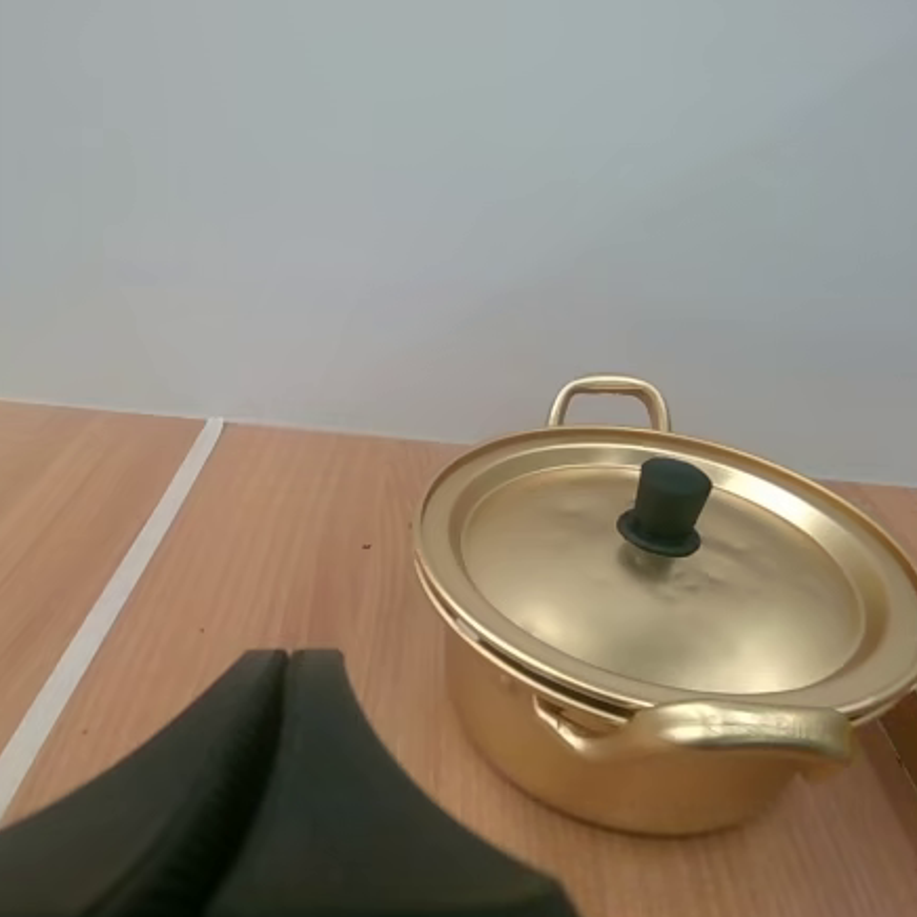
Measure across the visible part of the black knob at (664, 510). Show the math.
Actual size ≈ 3.3 cm
Opposite edges: (652, 554), (679, 461)
Size in pixels = √((679 - 652)² + (554 - 461)²) = 97 px
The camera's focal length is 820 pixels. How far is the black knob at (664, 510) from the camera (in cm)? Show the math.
Distance from the camera = focal length × actual size / size in pixels = 820 × 3.3 / 97 = 27.9 cm
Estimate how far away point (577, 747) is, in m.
0.232
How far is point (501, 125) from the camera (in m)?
0.399
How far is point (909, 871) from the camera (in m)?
0.261
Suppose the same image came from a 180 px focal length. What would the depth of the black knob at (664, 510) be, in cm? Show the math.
Distance from the camera = focal length × actual size / size in pixels = 180 × 3.3 / 97 = 6.1 cm
